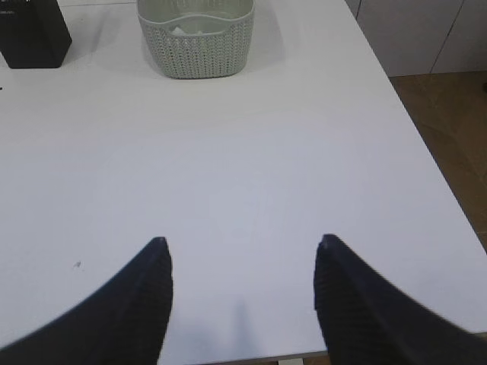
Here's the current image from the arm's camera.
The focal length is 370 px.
[request] End effector frame, image vertical: up or down toward the basket seen at (196, 34)?
[reply] up
[request] I need the approach-axis distance from the fingertips to the basket seen at (196, 34). (in centimeters)
[reply] approximately 39.1 cm
[request] Test item: indicate whether the basket seen at (196, 34) is located left or right of the gripper.
[reply] left
